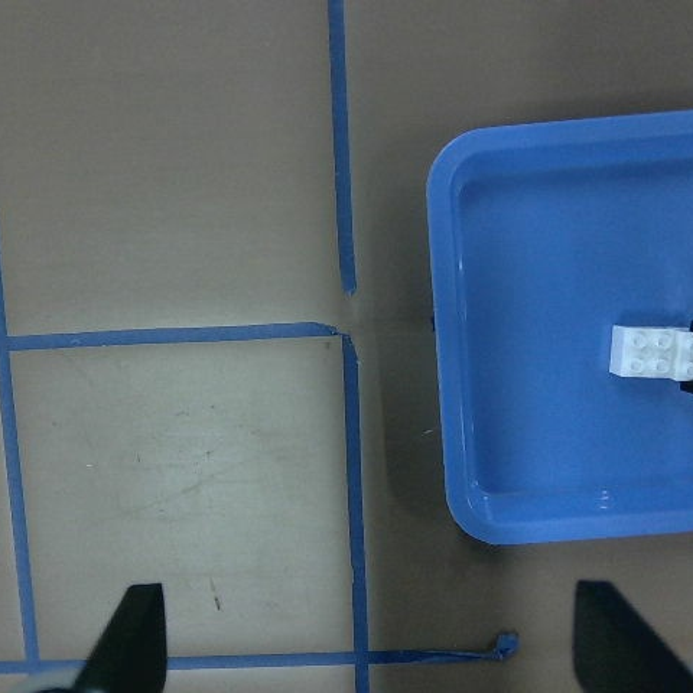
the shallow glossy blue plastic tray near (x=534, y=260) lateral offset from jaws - 13 cm right
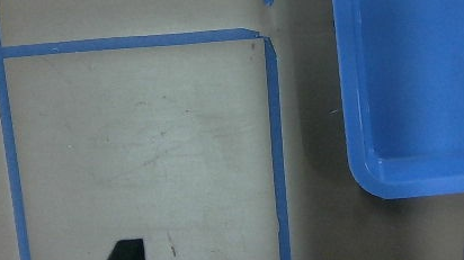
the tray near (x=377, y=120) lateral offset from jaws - 8 cm right
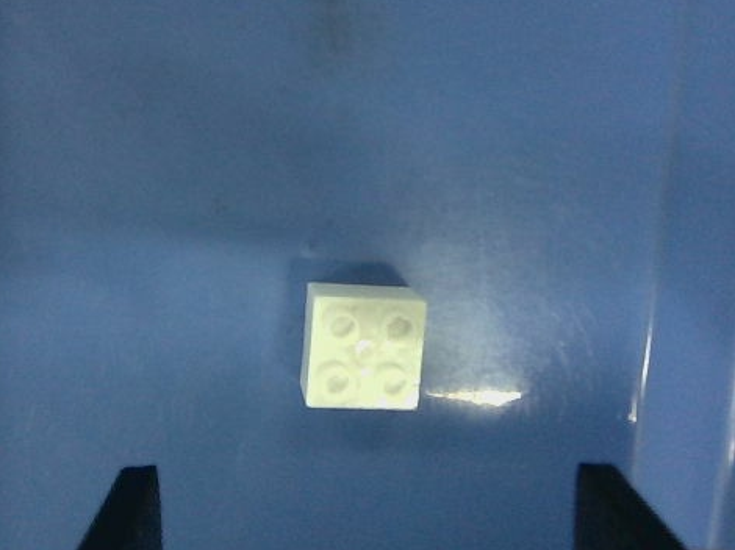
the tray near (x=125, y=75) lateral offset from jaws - 7 cm left
